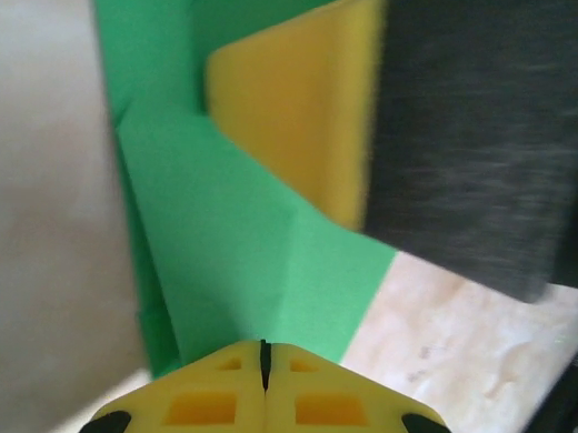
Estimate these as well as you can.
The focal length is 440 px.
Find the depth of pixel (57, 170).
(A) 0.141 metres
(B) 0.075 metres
B
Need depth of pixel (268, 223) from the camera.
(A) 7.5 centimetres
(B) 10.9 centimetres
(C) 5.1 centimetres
B
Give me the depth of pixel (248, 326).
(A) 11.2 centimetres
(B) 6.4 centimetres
A
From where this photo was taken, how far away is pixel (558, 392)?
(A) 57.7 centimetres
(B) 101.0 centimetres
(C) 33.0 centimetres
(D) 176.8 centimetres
C
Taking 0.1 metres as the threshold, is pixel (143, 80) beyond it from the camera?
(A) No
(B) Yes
A
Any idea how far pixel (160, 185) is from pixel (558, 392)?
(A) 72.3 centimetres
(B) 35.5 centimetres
B
